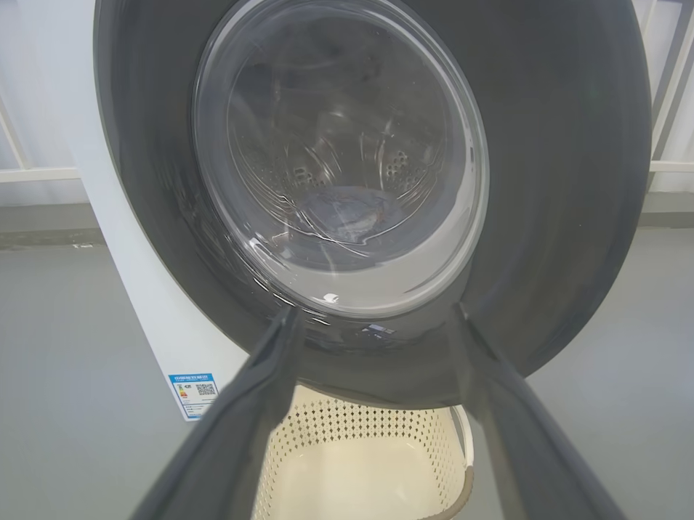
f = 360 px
Point [604, 450] — depth?
Estimated at 51.5 centimetres.

Point [423, 128] — depth?
Estimated at 39.9 centimetres.

Point [339, 452] — depth?
Estimated at 56.2 centimetres.

